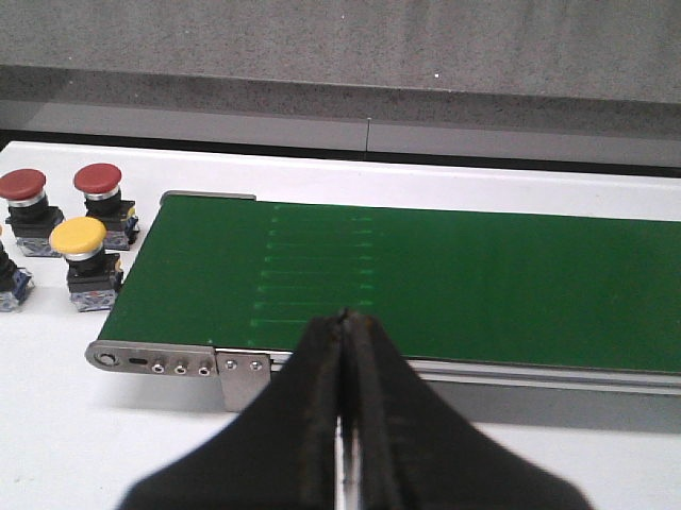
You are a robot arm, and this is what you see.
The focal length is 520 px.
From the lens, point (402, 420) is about 7.7 centimeters away.
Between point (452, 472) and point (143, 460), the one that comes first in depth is point (452, 472).
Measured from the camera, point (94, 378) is 38.5 centimeters away.
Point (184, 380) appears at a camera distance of 38.7 centimeters.
